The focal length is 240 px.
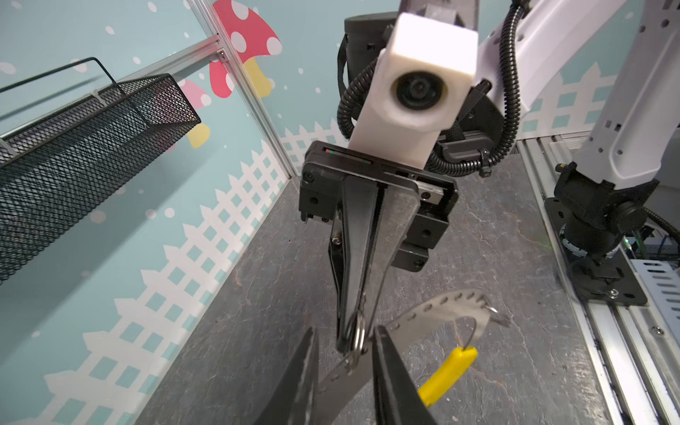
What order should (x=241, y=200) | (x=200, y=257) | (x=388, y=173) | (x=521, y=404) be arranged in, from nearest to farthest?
(x=388, y=173) → (x=521, y=404) → (x=200, y=257) → (x=241, y=200)

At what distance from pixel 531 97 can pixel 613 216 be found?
231 millimetres

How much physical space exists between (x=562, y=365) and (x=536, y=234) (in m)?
0.21

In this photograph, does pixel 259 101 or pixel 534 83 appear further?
pixel 259 101

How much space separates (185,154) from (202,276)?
0.952ft

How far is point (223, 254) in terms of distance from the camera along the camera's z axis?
66.6 centimetres

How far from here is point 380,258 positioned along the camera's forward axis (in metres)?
0.12

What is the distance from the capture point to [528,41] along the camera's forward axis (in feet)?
0.65

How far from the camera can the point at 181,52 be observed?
21.61 inches

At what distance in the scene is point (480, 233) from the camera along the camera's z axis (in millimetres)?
476

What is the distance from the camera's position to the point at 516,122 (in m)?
0.19

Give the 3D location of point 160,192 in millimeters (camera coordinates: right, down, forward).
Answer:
(-413, -27, 534)

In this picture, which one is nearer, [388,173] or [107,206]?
[388,173]

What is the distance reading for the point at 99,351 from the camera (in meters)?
0.43

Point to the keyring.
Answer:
(434, 309)

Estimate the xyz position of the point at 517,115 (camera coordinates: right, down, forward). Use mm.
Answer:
(137, -66, 187)

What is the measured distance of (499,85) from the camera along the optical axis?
0.21m
